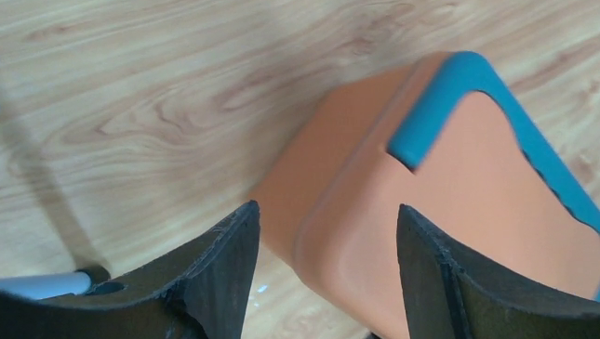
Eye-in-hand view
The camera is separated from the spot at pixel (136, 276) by 8.2 cm.
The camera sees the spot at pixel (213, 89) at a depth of 30.6 cm.
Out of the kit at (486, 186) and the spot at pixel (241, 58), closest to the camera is the kit at (486, 186).
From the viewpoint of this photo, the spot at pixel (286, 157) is 31.3 cm away.
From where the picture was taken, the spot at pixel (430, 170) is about 19.5 cm away.
